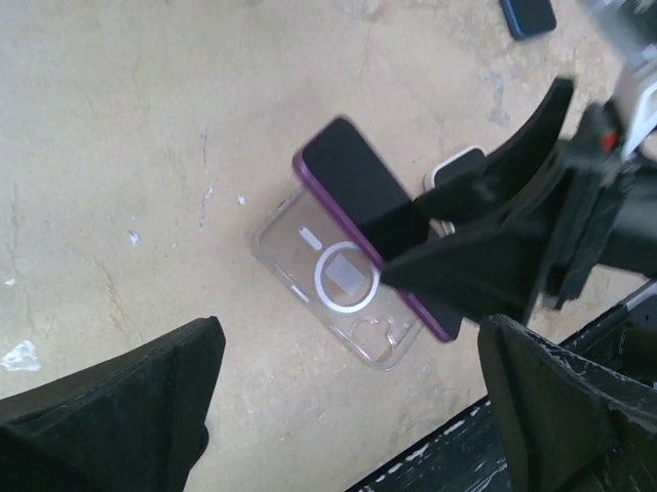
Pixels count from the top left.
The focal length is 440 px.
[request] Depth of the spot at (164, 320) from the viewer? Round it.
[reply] 29 cm
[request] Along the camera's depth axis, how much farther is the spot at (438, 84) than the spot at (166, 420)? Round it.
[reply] 28 cm
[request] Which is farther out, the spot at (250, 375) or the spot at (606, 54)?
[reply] The spot at (606, 54)
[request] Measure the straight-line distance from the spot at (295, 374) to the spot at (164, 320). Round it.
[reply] 10 cm
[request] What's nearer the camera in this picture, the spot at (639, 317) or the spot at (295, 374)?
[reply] The spot at (295, 374)
